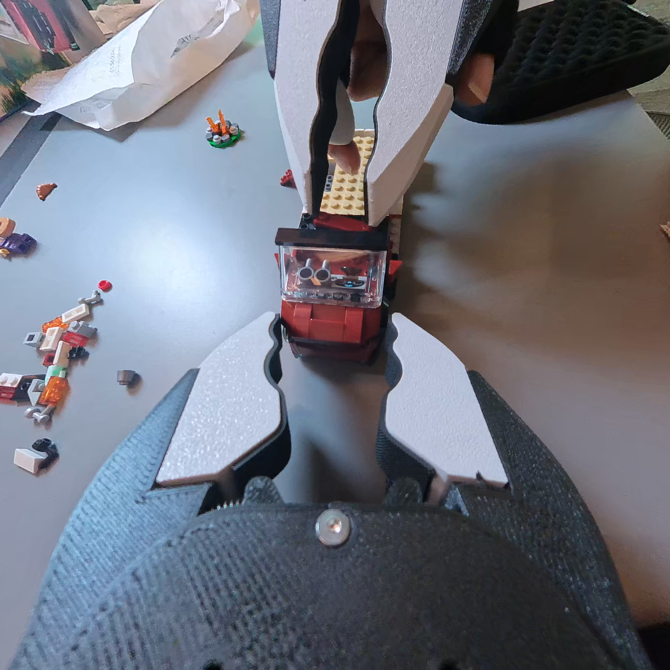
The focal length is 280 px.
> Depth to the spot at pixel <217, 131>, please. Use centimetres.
26.5 centimeters
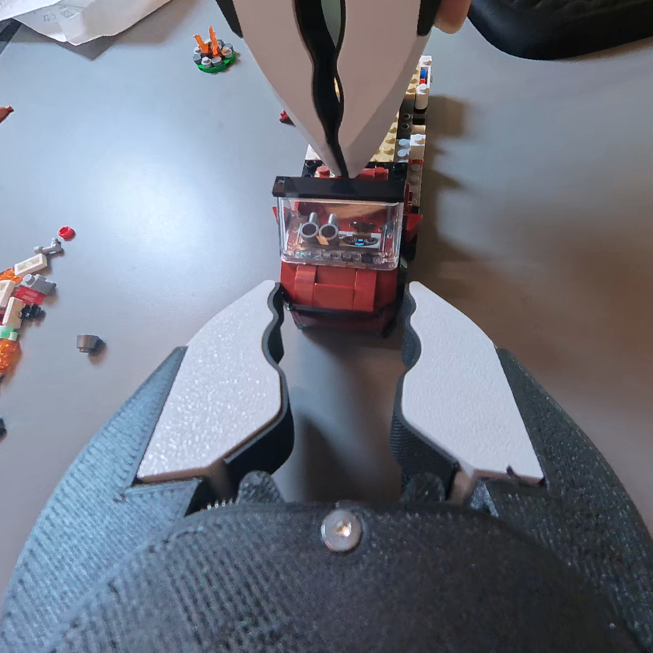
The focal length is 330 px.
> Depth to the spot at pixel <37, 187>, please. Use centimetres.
23.0 centimeters
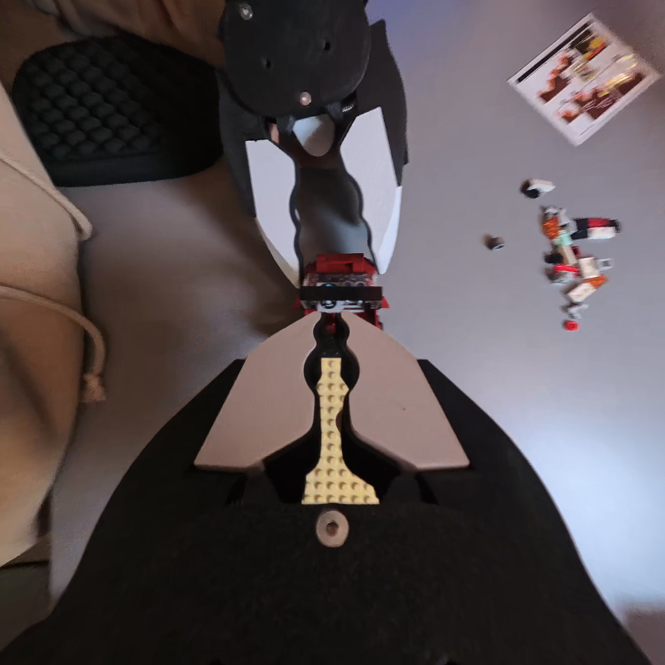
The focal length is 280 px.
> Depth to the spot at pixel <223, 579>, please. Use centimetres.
4.3 centimeters
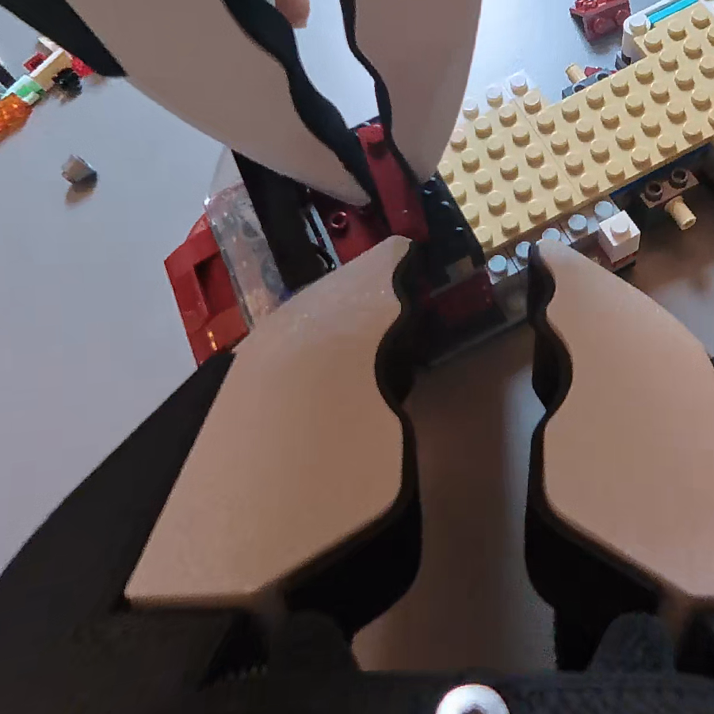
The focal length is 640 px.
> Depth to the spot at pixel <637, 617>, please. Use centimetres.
5.9 centimeters
